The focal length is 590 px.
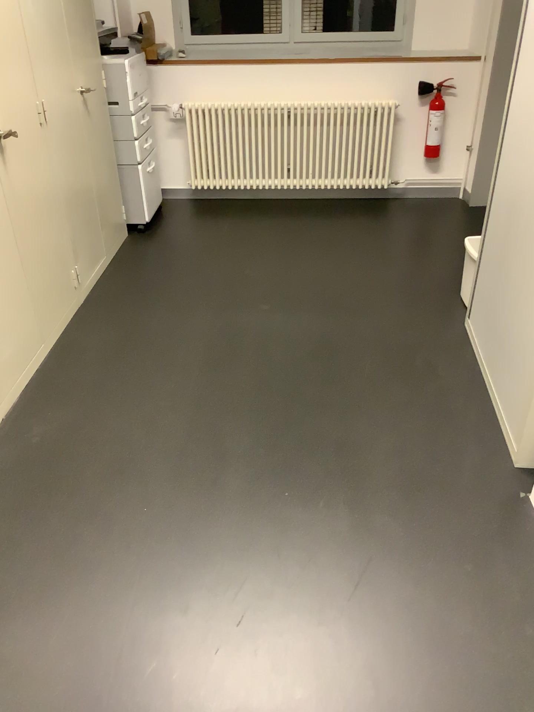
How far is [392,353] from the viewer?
2658 mm

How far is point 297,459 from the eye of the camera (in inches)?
82.3

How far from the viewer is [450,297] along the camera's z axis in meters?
3.11

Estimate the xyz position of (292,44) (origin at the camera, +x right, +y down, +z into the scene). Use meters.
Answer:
(0.21, -2.38, 4.63)

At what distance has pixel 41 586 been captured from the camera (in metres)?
1.66

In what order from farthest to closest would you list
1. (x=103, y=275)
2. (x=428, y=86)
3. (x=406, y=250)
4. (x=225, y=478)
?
(x=428, y=86)
(x=406, y=250)
(x=103, y=275)
(x=225, y=478)

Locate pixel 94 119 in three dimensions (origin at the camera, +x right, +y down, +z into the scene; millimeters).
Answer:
(-966, -1290, 3334)

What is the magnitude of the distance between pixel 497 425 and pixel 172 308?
5.47 ft

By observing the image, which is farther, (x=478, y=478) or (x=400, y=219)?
(x=400, y=219)

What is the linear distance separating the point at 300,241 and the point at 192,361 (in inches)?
58.6

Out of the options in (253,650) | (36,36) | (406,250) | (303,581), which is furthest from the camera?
(406,250)

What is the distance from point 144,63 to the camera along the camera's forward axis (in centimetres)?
387

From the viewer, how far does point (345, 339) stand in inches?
109

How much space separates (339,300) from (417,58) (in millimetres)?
2212

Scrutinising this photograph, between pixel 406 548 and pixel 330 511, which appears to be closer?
pixel 406 548

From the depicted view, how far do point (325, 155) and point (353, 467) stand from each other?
9.52ft

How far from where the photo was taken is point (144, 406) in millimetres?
2359

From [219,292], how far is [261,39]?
259 cm

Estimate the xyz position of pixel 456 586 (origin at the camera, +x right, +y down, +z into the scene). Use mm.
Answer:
(527, 660, 1636)

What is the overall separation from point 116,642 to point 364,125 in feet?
12.1

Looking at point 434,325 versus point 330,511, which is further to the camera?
point 434,325

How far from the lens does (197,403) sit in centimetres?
237

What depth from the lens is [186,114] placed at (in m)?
4.18
